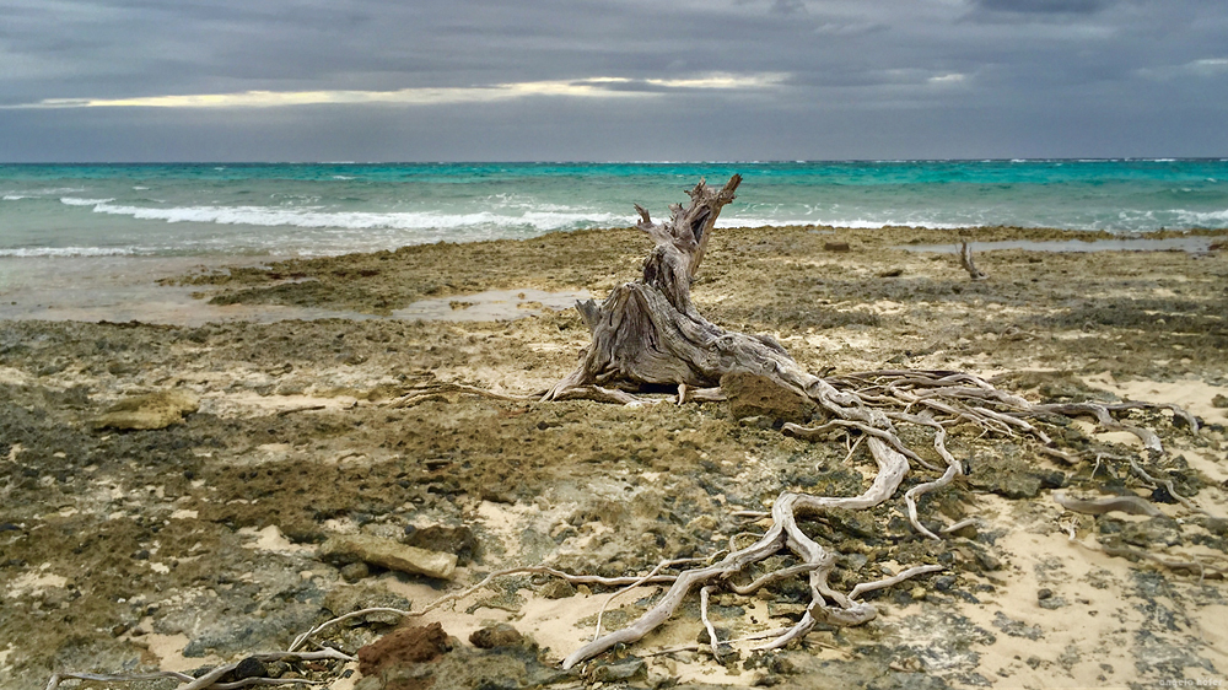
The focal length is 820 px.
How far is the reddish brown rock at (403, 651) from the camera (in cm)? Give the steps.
Endpoints: (358, 658), (448, 637)
Actual size ≈ 37.2 cm
Apparent size = √((448 − 358)² + (658 − 637)²) = 92 px
Distance = focal length × actual size / apparent size = 820 × 37.2 / 92 = 331.6 cm
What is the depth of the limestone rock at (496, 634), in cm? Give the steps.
Endpoints: (468, 640), (521, 634)
Actual size ≈ 22.2 cm
Apparent size = √((521 − 468)² + (640 − 634)²) = 53 px
Distance = focal length × actual size / apparent size = 820 × 22.2 / 53 = 343.5 cm
